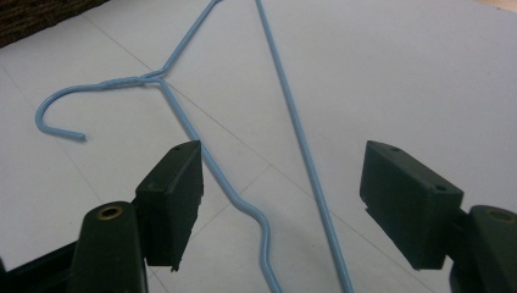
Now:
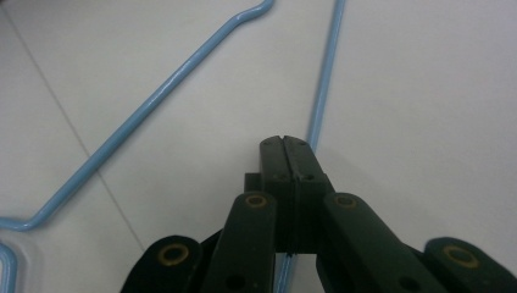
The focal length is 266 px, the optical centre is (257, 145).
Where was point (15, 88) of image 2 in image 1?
[93, 39]
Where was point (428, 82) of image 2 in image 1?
[285, 16]
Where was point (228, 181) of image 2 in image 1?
[198, 54]
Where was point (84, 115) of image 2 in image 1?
[128, 43]
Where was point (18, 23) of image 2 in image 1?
[93, 19]
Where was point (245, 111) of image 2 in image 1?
[204, 33]
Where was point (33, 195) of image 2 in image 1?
[106, 70]
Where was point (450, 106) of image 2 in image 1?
[295, 22]
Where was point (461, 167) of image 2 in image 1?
[300, 38]
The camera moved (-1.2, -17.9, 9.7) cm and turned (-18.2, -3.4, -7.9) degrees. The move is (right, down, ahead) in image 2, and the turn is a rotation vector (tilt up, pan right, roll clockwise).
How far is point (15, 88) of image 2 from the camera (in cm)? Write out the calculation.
Match in image 1: (93, 39)
Lens distortion: small
With the camera's turn undone = (93, 39) rotated by (18.2, 3.4, 7.9) degrees = (106, -98)
Shift in y = -98 − 88 = -186 px
Pixels from centre = -98 − 145 = -243 px
Depth = (focal length × move down − pixels from centre × move ahead) / shift = (266 × (-17.9) − (-243) × 9.7) / (-186) = (-4761.4 − (-2357.1)) / (-186) = -2404.3 / (-186) = 12.9 cm
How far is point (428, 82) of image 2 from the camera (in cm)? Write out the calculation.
Match in image 1: (285, 16)
Lens distortion: small
With the camera's turn undone = (285, 16) rotated by (18.2, 3.4, 7.9) degrees = (339, -106)
Shift in y = -106 − 82 = -188 px
Pixels from centre = -106 − 145 = -251 px
Depth = (focal length × move down − pixels from centre × move ahead) / shift = (266 × (-17.9) − (-251) × 9.7) / (-188) = (-4761.4 − (-2434.7)) / (-188) = -2326.7 / (-188) = 12.4 cm
